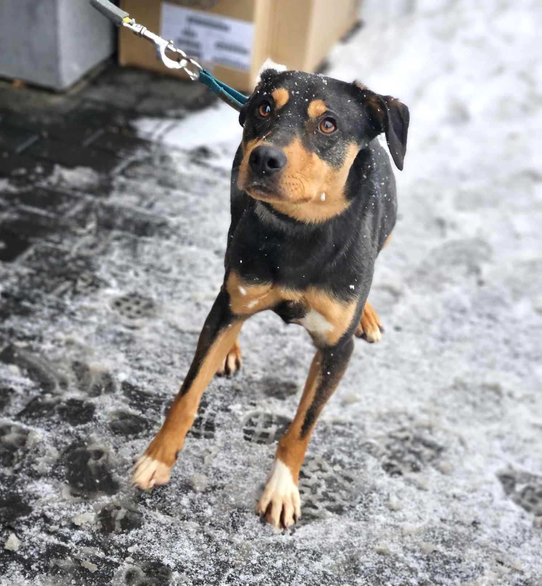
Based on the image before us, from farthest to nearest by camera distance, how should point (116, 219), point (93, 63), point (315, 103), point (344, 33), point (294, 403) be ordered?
point (344, 33)
point (93, 63)
point (116, 219)
point (294, 403)
point (315, 103)

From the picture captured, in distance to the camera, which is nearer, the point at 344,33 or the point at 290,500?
the point at 290,500

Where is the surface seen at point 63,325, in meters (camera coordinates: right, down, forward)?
(-0.92, 0.15, 3.19)

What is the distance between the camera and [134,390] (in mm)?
2918

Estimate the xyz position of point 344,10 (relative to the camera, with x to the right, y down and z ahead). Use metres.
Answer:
(0.61, -2.34, 5.98)

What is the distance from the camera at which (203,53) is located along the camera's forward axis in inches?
202

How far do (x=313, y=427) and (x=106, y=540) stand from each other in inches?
30.4

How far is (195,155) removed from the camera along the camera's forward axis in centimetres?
456

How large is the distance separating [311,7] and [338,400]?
10.3 ft

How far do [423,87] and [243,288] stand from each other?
387cm

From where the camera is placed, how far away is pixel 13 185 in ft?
13.1

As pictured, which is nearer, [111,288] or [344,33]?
[111,288]

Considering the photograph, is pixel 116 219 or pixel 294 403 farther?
pixel 116 219

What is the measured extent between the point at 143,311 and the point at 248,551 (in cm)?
132

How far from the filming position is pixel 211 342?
7.72 feet

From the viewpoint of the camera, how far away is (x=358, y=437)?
291 cm

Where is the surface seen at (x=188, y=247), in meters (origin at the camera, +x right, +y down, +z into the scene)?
(-0.43, -0.24, 3.79)

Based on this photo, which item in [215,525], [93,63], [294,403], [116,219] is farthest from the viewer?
[93,63]

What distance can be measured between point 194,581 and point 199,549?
0.38ft

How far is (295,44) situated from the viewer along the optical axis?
5.18m

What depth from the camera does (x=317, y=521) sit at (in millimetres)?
2543

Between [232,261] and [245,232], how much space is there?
99mm

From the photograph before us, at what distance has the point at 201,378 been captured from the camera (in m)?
2.41
